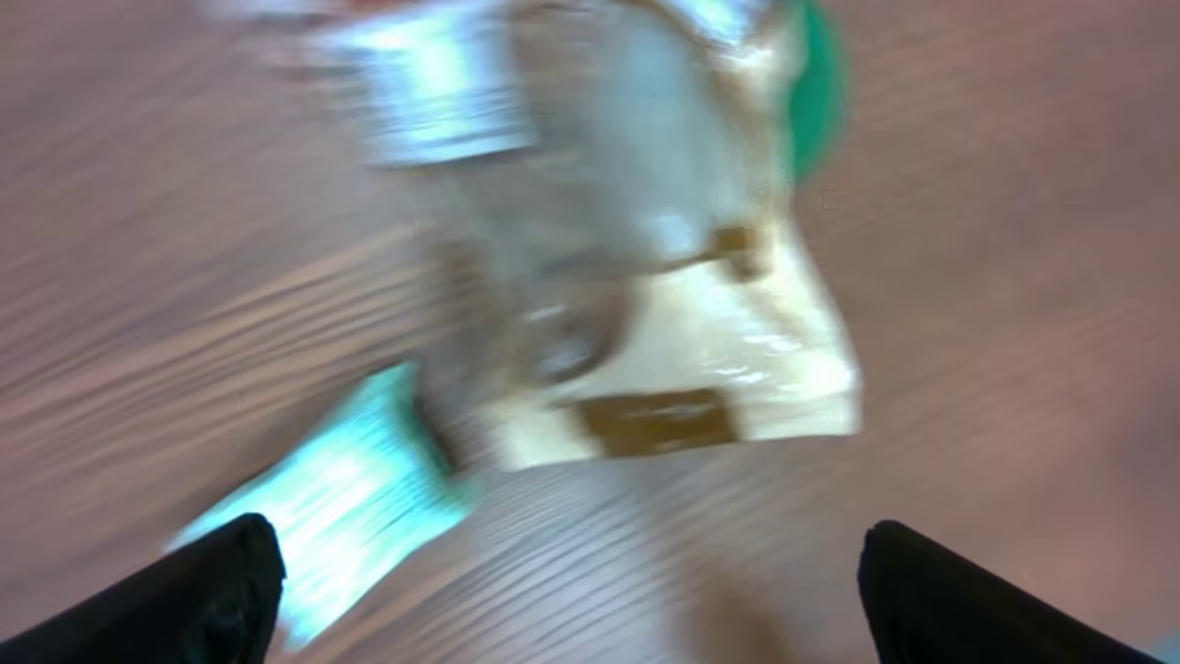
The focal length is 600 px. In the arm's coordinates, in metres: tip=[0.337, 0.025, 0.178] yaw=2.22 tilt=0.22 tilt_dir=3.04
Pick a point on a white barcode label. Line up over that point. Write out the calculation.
White barcode label: at (445, 111)
Going straight down, the gripper lands at: (532, 330)
Offset right in the image ≈ -0.031 m
Offset up in the image ≈ 0.080 m
Image right, in the arm's axes = (cos(yaw), sin(yaw)) = (cos(2.22), sin(2.22)) = (-0.605, 0.797)
Image up, in the arm's axes = (-sin(yaw), cos(yaw)) = (-0.797, -0.605)
Move = offset right * image right + offset up * image up = -0.031 * (-0.605, 0.797) + 0.080 * (-0.797, -0.605) = (-0.045, -0.073) m
Target = tip + move = (0.337, 0.025) + (-0.045, -0.073) = (0.292, -0.048) m
Distance to move = sqrt((-0.045)^2 + (-0.073)^2) = 0.086 m
Already lined up (within 0.02 m)? 0.086 >= 0.02, so no
